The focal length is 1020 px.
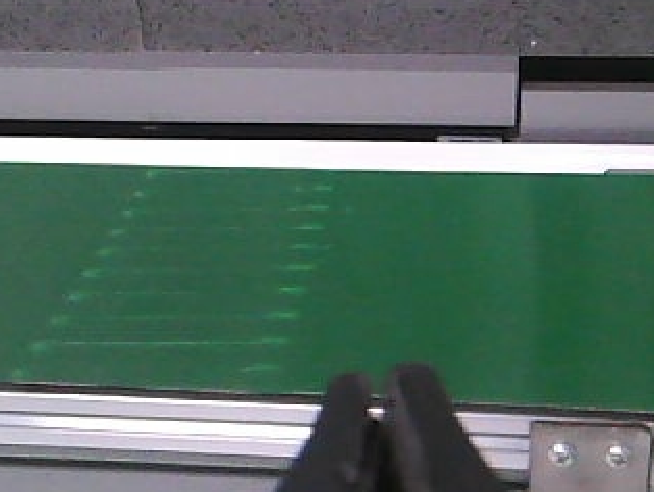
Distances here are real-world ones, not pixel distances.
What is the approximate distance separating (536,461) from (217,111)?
388 millimetres

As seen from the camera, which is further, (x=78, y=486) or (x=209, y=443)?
(x=78, y=486)

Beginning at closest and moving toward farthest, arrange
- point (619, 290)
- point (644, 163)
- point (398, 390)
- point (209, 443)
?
point (398, 390) → point (209, 443) → point (619, 290) → point (644, 163)

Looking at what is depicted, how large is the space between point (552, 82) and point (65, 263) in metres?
0.335

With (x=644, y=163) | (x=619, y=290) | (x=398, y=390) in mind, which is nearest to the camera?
(x=398, y=390)

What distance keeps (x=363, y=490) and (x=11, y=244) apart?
12.95 inches

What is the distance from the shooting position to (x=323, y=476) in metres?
0.091

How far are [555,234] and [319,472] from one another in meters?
0.300

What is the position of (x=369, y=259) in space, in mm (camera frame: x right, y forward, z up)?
(16, 372, -5)

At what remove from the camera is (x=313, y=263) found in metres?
0.371

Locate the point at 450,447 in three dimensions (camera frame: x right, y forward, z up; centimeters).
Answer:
(1.1, 9.5, -1.8)

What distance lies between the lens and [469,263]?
0.365m

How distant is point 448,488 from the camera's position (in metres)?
0.088

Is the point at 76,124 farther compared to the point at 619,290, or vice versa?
the point at 76,124

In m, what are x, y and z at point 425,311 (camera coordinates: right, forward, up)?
(0.033, 0.342, -0.022)

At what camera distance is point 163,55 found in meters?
0.616

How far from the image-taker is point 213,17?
0.588 meters

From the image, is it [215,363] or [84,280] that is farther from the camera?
[84,280]

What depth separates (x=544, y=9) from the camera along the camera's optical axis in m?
0.558

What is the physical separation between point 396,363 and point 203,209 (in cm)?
12.7

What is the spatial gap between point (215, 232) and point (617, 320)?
6.02 inches

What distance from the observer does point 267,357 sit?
325 millimetres

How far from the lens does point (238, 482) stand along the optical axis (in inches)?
14.94
